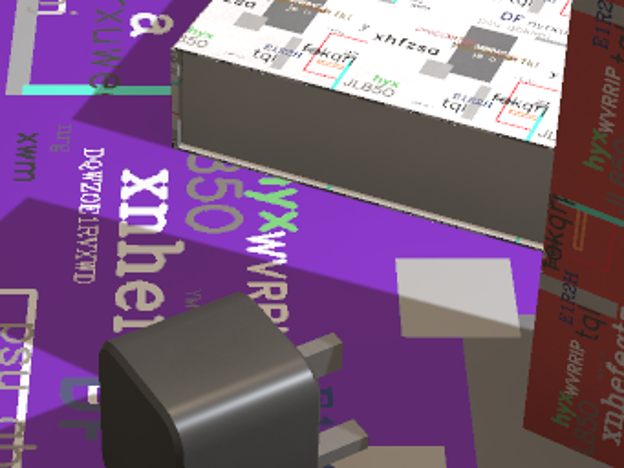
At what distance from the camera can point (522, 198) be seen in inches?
24.05

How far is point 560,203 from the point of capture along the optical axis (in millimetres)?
519

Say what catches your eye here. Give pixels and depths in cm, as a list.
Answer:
- charger [224, 406]: 50.5 cm

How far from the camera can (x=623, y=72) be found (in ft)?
1.608

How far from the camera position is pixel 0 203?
24.63 inches

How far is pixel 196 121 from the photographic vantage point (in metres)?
0.640

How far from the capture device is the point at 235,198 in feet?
2.067

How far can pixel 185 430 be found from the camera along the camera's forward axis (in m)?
0.501

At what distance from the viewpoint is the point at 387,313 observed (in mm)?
596
